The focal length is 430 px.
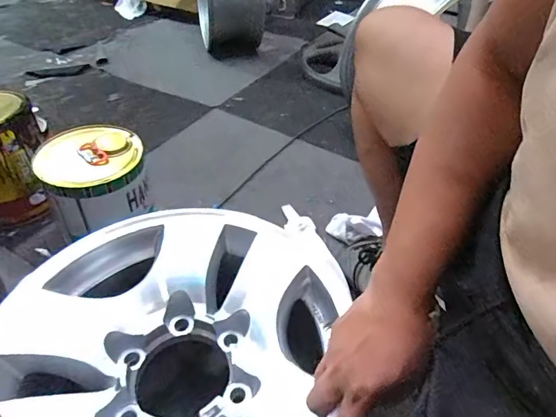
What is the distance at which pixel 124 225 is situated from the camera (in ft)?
1.974

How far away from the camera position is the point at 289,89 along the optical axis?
50.05 inches

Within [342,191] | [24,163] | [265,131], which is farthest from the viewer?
[265,131]

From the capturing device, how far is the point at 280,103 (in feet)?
4.008

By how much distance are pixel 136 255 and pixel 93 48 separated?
1.120 meters

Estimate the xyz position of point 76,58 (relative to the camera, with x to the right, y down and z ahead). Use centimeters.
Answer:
(-65.6, -49.1, 139.9)

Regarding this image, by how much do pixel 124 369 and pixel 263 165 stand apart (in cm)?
58.7

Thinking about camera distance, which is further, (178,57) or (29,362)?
(178,57)

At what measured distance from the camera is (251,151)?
102.9cm

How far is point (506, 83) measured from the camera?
34.8cm

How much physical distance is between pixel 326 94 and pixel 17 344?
1003 millimetres

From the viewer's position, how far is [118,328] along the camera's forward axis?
0.544 metres

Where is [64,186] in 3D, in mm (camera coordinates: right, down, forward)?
(-320, -35, 659)

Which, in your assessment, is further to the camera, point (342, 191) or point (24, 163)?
point (342, 191)

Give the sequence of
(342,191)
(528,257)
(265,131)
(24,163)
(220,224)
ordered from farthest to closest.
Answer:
1. (265,131)
2. (342,191)
3. (24,163)
4. (220,224)
5. (528,257)

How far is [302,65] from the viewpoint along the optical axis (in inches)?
54.57

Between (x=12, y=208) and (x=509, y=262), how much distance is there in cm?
85.9

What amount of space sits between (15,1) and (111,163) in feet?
5.167

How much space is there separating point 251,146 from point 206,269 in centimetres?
50.3

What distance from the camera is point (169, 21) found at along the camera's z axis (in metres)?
1.611

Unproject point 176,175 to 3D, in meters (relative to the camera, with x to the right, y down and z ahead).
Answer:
(-0.221, -0.074, 0.949)

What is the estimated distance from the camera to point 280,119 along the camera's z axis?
1163 mm

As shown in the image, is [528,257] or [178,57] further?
[178,57]
